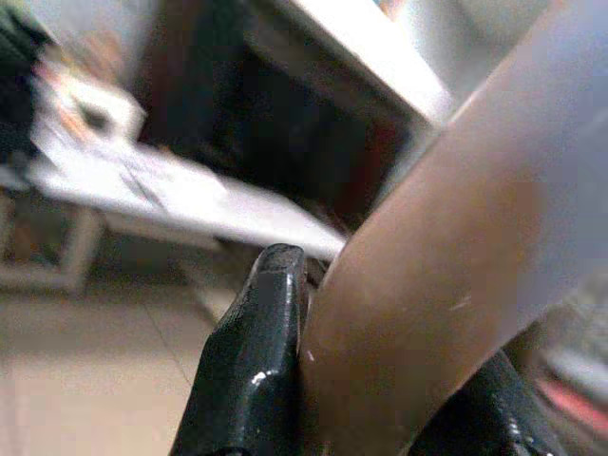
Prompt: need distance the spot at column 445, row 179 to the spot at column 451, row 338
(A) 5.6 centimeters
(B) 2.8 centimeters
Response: (B)

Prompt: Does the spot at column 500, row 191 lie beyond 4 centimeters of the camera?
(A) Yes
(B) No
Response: (A)

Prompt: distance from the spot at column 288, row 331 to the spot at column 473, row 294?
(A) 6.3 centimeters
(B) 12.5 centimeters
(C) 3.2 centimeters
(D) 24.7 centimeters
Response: (C)

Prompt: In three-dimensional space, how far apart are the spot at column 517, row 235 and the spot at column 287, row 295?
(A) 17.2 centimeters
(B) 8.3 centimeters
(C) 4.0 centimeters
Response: (C)

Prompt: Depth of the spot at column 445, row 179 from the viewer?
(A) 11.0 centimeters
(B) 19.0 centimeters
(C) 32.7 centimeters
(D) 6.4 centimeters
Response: (D)

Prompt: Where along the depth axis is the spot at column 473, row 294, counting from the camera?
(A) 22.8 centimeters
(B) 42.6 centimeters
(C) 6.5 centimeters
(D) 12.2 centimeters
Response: (C)

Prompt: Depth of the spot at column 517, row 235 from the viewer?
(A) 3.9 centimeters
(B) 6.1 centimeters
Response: (B)

